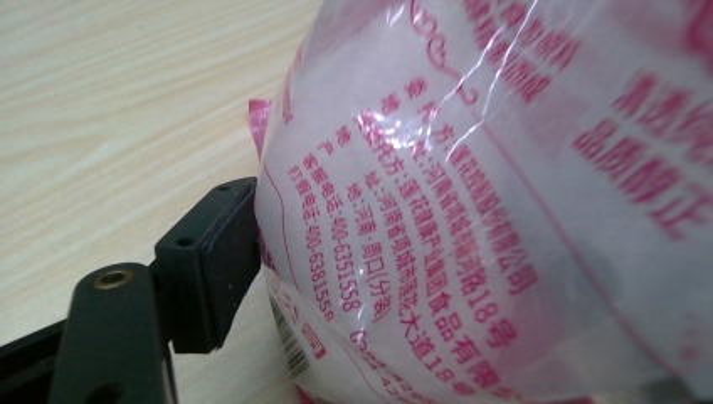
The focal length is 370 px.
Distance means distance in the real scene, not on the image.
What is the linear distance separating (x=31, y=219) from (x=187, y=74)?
0.096m

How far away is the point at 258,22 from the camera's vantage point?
0.218 m

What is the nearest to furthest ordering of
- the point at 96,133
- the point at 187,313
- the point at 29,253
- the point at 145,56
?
the point at 187,313
the point at 29,253
the point at 96,133
the point at 145,56

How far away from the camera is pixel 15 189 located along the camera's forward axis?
0.148 m

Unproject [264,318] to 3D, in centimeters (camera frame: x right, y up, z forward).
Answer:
(-3.1, -3.9, 12.3)

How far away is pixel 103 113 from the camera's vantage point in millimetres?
173

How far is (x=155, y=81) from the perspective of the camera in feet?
0.611

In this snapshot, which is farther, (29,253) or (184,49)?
(184,49)

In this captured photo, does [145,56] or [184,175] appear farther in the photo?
[145,56]

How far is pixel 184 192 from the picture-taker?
0.491ft

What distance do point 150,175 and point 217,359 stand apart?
84 millimetres

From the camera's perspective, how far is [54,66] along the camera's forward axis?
191 mm

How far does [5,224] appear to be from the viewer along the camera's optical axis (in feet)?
0.456

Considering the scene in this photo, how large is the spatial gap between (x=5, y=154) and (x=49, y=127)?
0.020 metres

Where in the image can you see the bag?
(505, 209)

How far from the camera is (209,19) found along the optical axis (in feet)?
0.716

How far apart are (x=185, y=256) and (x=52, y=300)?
92 millimetres

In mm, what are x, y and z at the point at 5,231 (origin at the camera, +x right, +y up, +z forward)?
(-133, -11, 137)
